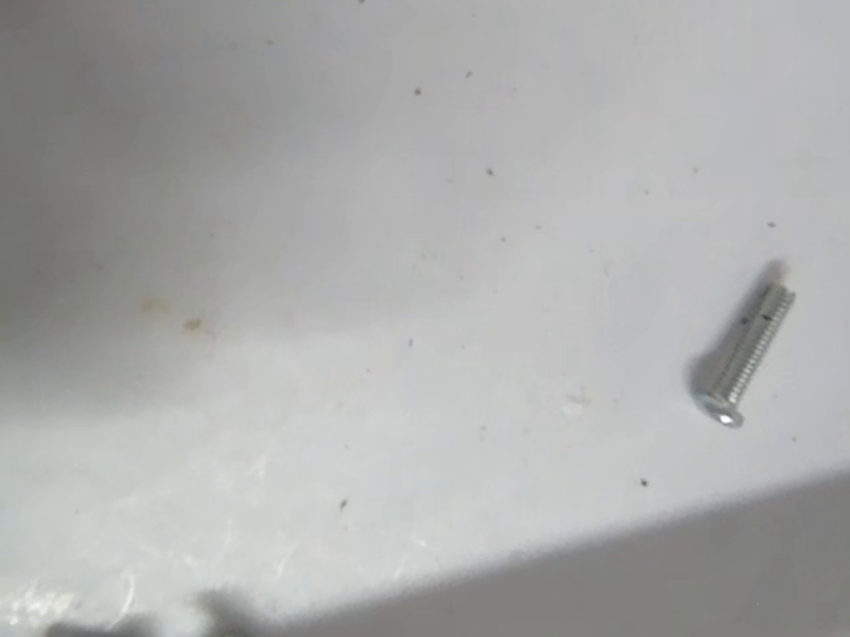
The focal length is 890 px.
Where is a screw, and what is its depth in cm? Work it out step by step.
Position in the image: (752, 335)
Edges: (713, 417), (788, 289)
Size in pixels = √((788 − 713)² + (417 − 289)²) = 148 px
True size ≈ 2.1 cm
Distance = focal length × true size / size in pixels = 890 × 2.1 / 148 = 12.6 cm
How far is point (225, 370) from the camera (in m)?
0.113
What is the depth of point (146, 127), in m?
0.100
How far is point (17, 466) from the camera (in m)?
0.108
